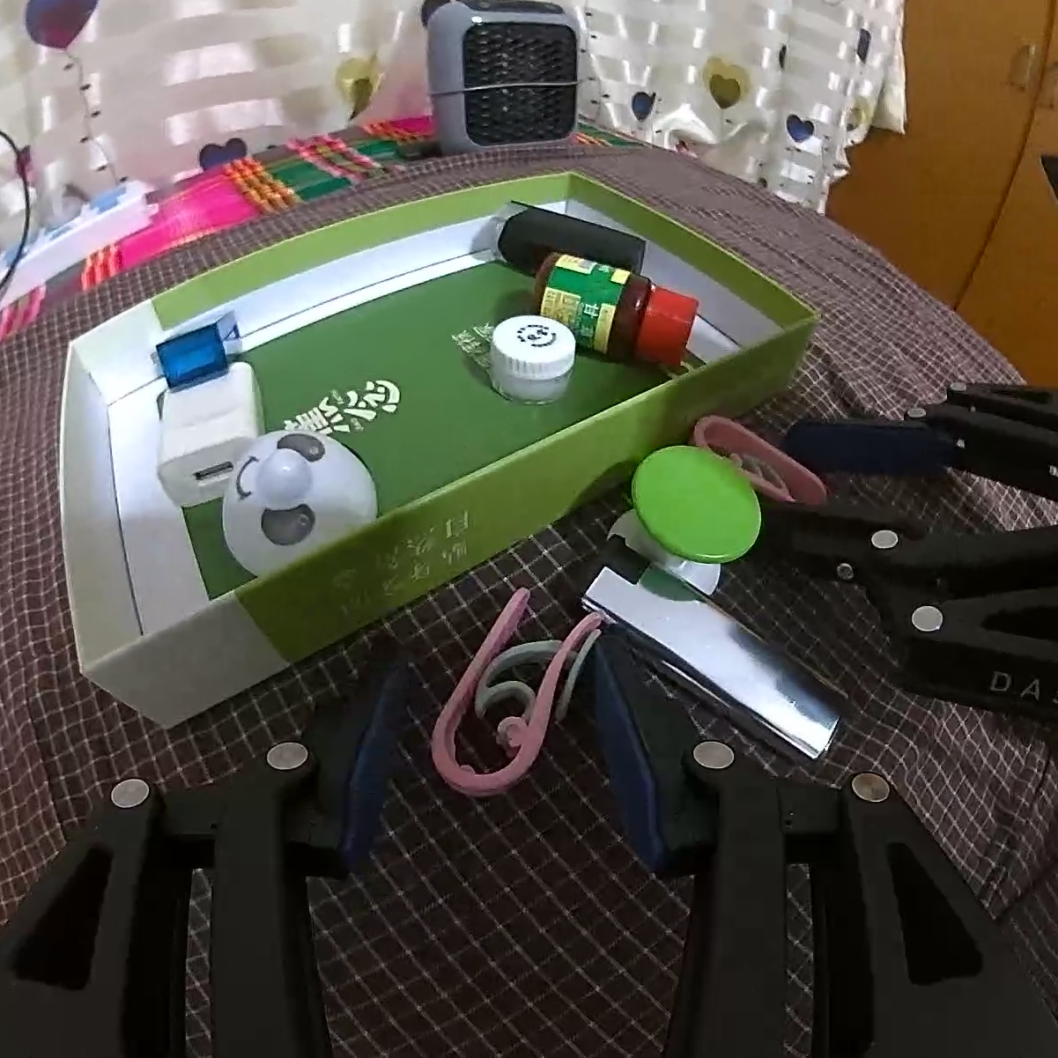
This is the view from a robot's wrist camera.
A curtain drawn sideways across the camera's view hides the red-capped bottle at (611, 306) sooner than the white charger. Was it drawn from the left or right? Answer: right
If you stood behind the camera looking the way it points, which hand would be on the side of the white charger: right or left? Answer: left
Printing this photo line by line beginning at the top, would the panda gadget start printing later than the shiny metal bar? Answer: no
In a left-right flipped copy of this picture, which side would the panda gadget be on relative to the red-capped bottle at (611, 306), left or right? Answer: right
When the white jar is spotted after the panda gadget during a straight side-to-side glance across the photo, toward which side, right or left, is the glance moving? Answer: right
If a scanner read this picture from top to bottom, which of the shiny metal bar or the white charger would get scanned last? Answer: the shiny metal bar
